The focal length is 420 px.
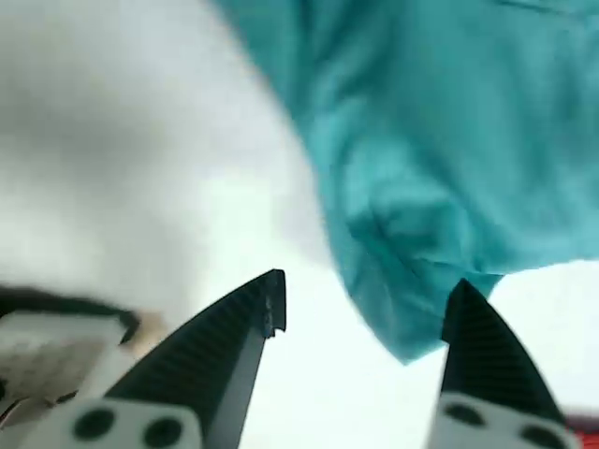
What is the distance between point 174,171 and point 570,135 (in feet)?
0.534

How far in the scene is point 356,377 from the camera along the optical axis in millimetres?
224

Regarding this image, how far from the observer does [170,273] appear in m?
0.198

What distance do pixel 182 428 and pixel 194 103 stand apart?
12.7 centimetres

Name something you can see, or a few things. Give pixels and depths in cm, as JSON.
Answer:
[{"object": "teal shirt", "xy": [439, 140], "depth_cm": 17.4}]

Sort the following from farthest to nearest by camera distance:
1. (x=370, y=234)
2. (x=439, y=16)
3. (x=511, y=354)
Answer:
(x=370, y=234), (x=439, y=16), (x=511, y=354)

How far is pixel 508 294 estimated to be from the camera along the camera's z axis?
20.5 cm

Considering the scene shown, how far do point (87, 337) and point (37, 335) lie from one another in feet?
0.068

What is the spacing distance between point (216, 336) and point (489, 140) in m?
0.136

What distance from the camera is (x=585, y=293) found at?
0.674ft

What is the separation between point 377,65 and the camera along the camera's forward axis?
162 mm

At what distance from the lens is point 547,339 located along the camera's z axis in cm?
21.5

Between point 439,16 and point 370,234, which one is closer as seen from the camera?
point 439,16

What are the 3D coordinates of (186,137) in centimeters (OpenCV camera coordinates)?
(-4.4, -3.3, 17.3)

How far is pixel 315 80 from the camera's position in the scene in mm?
164

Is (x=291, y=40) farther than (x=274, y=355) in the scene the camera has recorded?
No

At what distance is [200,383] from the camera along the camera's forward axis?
0.086m

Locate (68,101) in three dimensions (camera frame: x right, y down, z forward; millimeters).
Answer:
(-88, -46, 167)
